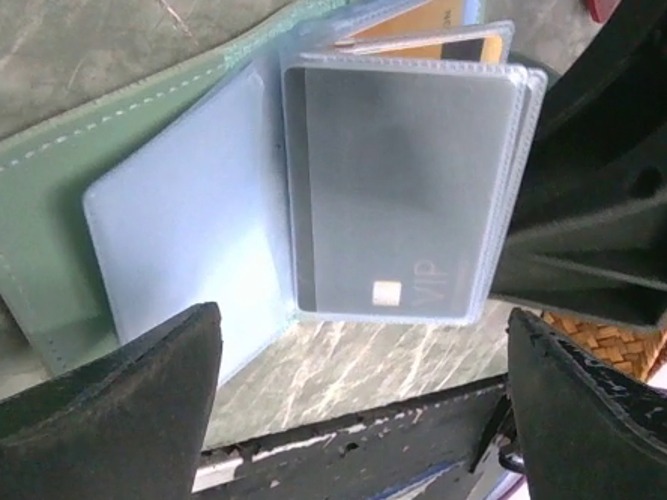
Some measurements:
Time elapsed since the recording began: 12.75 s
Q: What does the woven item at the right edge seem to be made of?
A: Wicker or a similar woven fibre
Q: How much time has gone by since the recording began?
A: 12.75 seconds have gone by since the recording began.
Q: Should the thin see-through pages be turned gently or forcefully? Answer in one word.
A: Gently
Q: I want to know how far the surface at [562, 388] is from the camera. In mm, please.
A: 98 millimetres
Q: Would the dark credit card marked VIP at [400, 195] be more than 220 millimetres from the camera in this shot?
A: no
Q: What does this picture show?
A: An open green card holder with clear plastic sleeves, one holding a grey card, lies on a marbled surface between dark gripper fingers.
